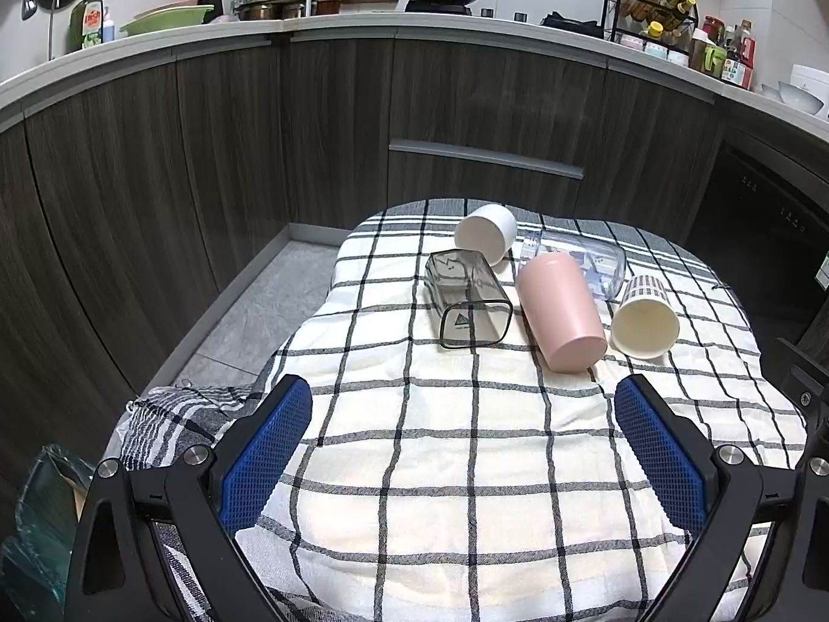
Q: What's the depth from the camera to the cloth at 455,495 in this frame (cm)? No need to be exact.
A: The depth is 23 centimeters.
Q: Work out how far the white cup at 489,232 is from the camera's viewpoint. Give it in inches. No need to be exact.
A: Roughly 17 inches from the viewpoint.
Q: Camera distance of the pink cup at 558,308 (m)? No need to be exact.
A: Roughly 0.33 meters.
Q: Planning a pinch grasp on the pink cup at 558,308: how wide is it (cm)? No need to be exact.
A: It's about 7 centimeters across.
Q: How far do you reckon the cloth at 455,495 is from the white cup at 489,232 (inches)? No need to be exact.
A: Approximately 12 inches.
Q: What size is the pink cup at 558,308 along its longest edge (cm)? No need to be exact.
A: Estimated 12 centimeters.
